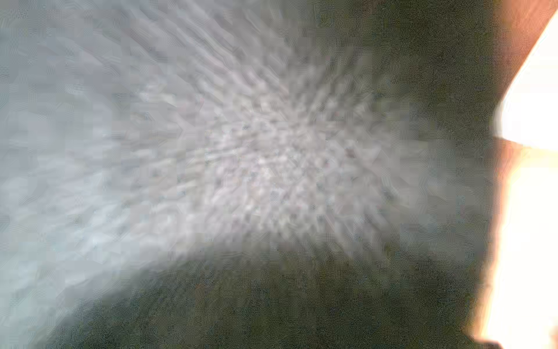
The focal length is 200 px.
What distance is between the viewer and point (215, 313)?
0.054 meters

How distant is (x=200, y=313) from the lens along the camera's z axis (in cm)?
5.4

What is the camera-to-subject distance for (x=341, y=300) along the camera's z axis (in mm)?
40

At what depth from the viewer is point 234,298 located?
56 mm

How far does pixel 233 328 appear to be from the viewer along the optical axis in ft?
0.123

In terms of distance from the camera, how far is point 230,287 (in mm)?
59

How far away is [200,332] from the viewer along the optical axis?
42 millimetres

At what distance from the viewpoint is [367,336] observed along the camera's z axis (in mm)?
37

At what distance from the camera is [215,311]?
2.16 inches
